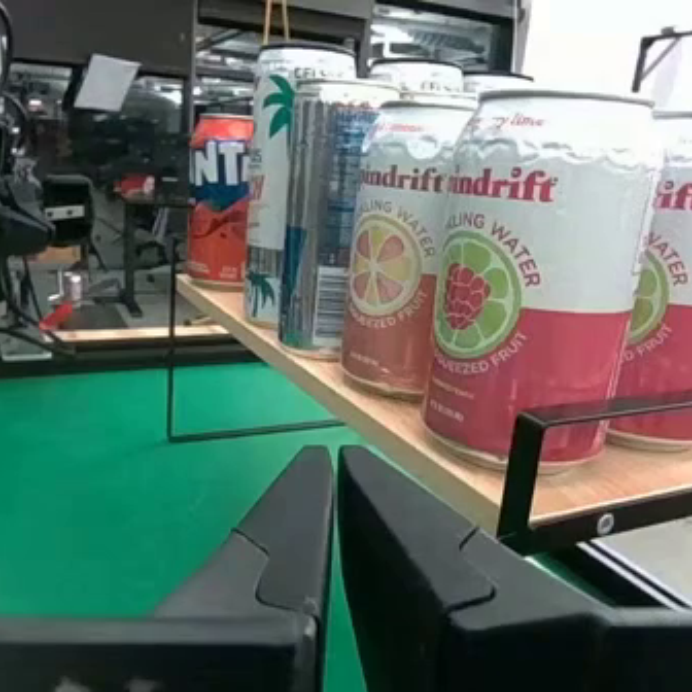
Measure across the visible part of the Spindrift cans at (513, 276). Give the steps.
Actual size ≈ 7.1 cm
Edge pixels: (441, 268), (633, 290)
Size in the image = √((633 − 441)² + (290 − 268)²) = 193 px
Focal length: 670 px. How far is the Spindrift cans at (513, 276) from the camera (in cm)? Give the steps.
Depth = focal length × actual size / size in the image = 670 × 7.1 / 193 = 24.6 cm
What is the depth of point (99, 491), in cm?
47.6
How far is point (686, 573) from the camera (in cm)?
172.0
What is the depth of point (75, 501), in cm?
46.2
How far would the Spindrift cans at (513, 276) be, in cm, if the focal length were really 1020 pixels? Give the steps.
Depth = focal length × actual size / size in the image = 1020 × 7.1 / 193 = 37.5 cm
